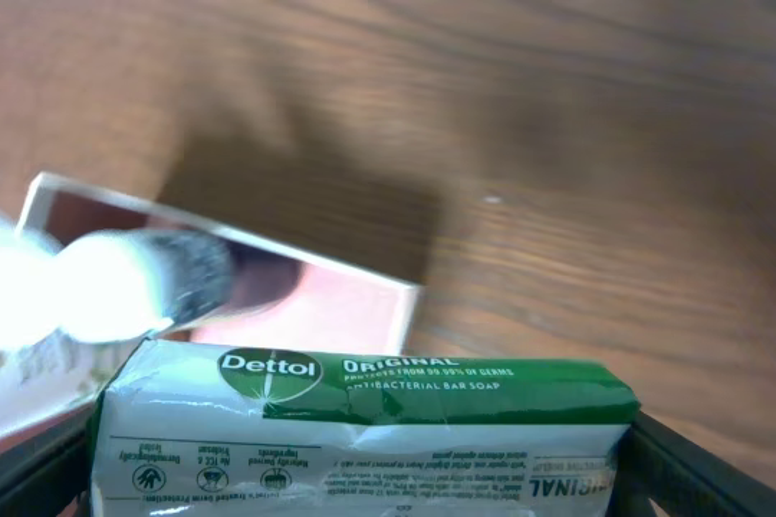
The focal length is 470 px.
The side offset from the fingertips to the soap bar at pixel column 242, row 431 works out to 0.018 metres left.
